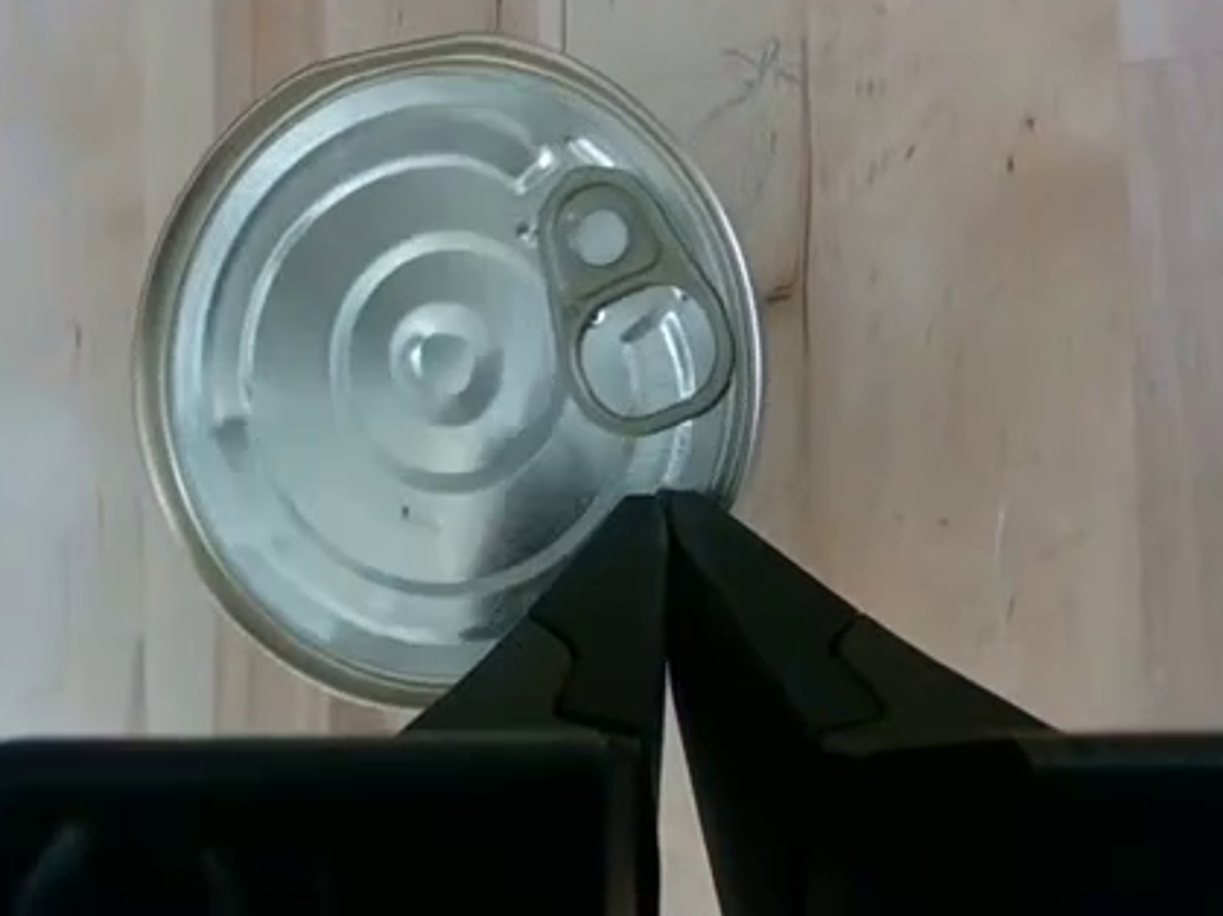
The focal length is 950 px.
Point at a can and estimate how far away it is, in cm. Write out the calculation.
Pixel: (453, 319)
Edges: (168, 514), (696, 169)
Span in pixels = sqrt((696 - 168)^2 + (514 - 169)^2) = 631 px
Actual span: about 8.7 cm
Depth = focal length * actual span / span in pixels = 950 * 8.7 / 631 = 13.1 cm
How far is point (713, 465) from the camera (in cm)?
13.2
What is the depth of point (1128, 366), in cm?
12.9
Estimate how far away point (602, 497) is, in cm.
13.1
